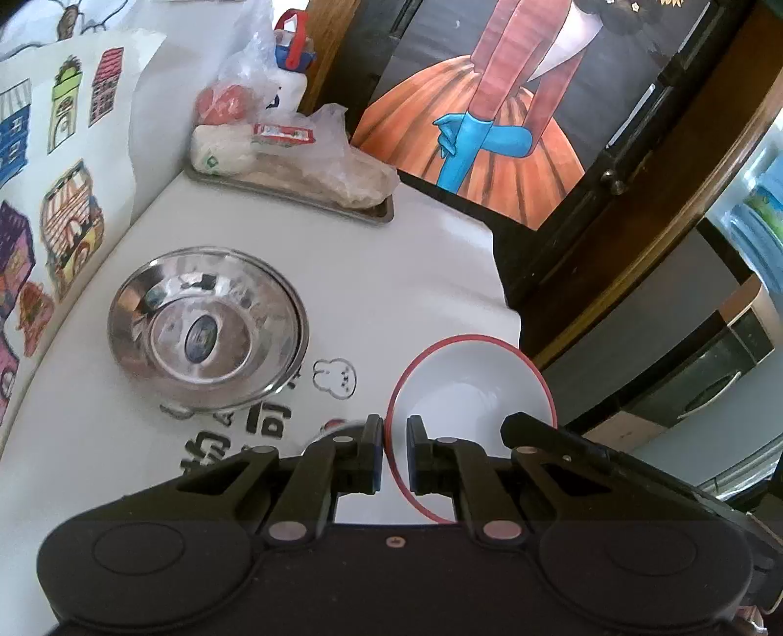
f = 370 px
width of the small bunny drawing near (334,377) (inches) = 1.6
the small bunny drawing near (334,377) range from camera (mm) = 321
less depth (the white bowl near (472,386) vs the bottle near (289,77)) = white bowl
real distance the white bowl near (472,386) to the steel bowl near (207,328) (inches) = 8.9
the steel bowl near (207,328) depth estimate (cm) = 28.2
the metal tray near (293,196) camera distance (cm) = 43.8
